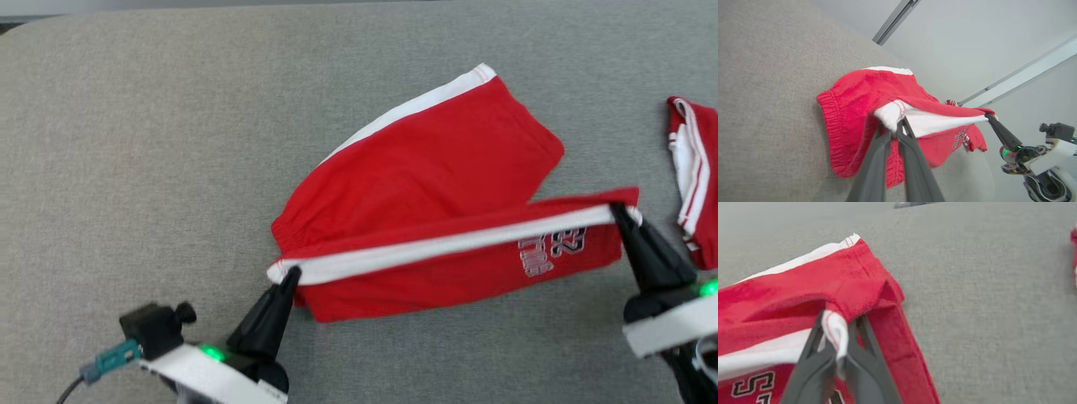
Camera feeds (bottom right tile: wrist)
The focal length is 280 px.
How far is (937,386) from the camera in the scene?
0.19 m

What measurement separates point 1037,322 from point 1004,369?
0.04m

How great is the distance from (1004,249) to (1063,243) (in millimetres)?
47

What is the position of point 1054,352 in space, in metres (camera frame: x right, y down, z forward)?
(0.096, 0.031, 0.199)

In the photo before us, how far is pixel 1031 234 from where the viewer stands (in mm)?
288

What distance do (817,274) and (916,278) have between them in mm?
102

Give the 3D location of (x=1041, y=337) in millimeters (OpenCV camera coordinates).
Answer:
(93, 22, 207)

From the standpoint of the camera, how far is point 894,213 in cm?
37.9

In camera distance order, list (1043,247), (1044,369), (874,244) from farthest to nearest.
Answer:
(874,244) → (1043,247) → (1044,369)

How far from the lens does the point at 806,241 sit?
0.36 m

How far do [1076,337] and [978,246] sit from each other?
0.12 metres

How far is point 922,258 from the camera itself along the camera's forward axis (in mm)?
287

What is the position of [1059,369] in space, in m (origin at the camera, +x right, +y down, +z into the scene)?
(0.095, 0.040, 0.190)

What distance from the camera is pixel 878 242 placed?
0.33 metres

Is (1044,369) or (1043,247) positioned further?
(1043,247)

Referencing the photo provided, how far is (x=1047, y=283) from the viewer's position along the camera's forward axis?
9.45 inches

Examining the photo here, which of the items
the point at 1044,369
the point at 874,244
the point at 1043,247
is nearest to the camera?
the point at 1044,369

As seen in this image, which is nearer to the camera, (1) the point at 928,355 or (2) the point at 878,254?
(1) the point at 928,355

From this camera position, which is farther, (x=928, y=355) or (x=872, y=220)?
(x=872, y=220)

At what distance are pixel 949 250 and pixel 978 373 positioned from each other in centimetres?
13.8

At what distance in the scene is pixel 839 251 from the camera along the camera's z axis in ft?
1.03

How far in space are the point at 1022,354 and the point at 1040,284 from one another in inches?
2.68

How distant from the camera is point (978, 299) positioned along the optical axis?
0.779 ft
